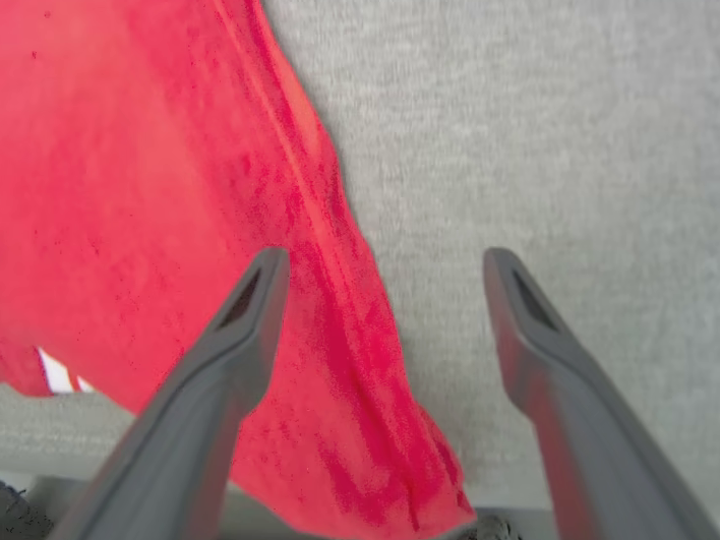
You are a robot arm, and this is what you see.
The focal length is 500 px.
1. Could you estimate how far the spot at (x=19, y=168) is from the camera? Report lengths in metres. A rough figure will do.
0.17
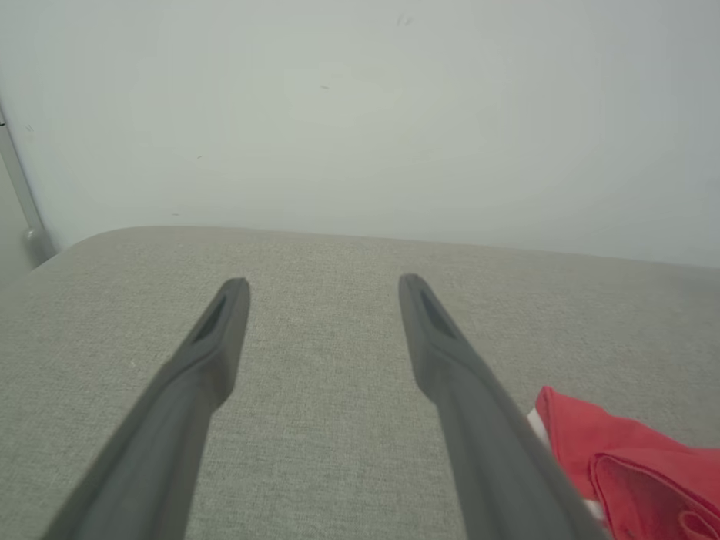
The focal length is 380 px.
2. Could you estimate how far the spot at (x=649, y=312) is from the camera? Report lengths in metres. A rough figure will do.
0.37
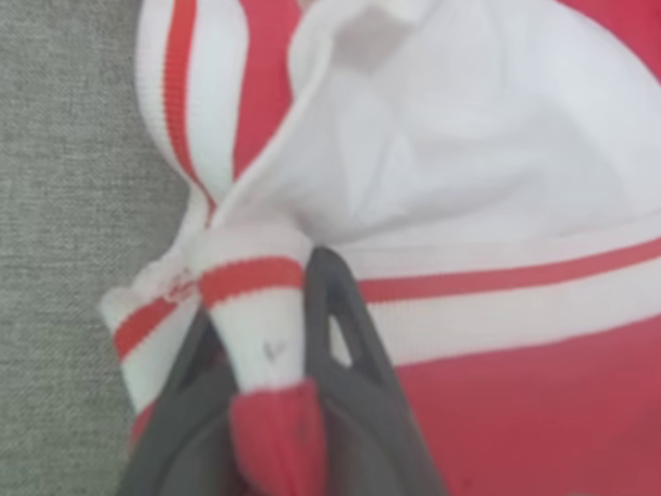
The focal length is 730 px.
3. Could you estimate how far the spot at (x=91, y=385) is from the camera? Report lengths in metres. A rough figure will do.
0.15
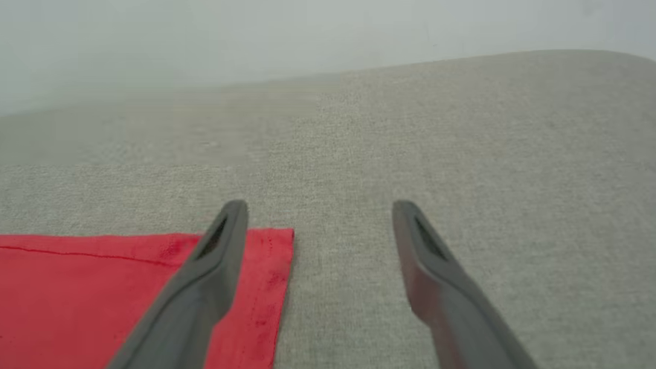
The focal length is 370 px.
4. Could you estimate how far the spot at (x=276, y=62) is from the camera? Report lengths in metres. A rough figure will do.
0.54
